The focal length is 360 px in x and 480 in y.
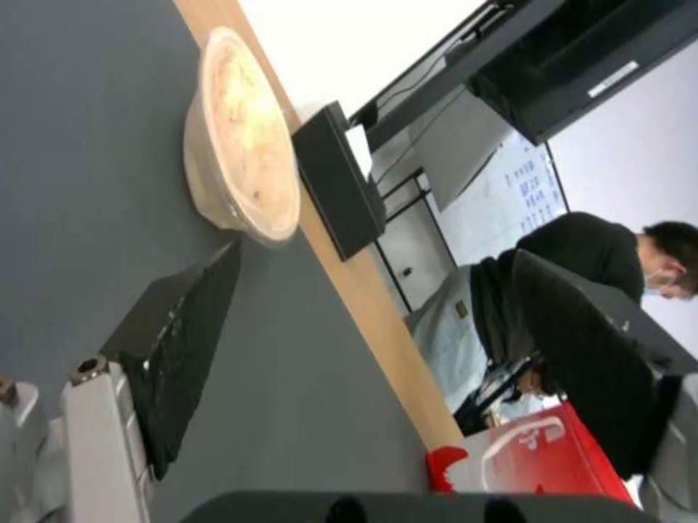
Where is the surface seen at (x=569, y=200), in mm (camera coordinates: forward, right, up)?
(2711, 1710, 368)

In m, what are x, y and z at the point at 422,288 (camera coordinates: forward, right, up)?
(3.248, 0.684, -0.168)

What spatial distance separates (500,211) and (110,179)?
2.887 m

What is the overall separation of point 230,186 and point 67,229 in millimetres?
114

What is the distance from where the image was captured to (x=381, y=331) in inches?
29.51

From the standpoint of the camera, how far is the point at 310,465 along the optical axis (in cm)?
36.9

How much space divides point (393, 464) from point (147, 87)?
1.627 feet

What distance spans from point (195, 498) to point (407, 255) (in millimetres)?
2960

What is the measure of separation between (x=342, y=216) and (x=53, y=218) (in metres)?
0.468

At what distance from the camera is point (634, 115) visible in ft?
8.110

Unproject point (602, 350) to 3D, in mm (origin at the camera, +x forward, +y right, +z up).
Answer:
(90, 65, -17)

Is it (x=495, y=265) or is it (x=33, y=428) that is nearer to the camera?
(x=33, y=428)

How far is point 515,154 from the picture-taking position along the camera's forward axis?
2.635 m

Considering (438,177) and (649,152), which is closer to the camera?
(438,177)

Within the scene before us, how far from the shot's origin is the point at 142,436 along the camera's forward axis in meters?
0.078

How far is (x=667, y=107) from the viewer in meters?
2.425

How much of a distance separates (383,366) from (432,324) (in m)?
0.810

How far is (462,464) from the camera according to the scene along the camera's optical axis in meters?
0.629

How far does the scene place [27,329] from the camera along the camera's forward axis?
196 millimetres

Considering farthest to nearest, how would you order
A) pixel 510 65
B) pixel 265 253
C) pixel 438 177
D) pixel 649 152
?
pixel 649 152
pixel 438 177
pixel 510 65
pixel 265 253

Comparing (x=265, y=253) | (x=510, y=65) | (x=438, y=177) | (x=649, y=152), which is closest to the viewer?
(x=265, y=253)

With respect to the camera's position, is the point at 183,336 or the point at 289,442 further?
the point at 289,442

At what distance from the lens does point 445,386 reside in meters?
1.370
